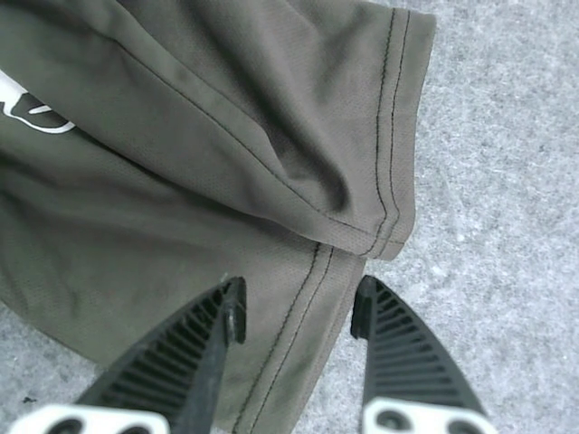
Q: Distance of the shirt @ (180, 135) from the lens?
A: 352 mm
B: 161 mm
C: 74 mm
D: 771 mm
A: B
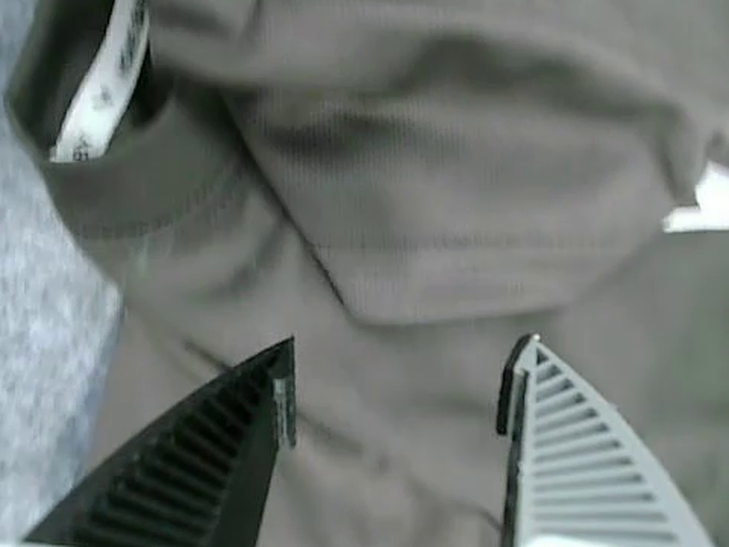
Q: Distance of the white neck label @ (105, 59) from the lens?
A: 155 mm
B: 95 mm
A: A
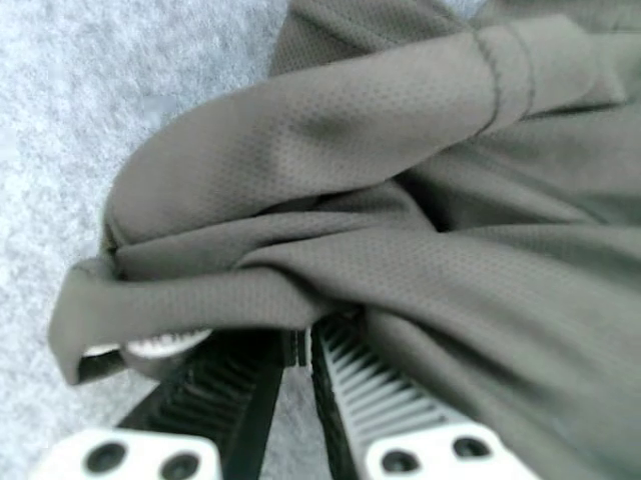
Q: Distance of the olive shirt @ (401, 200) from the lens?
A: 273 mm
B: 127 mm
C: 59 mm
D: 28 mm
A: B
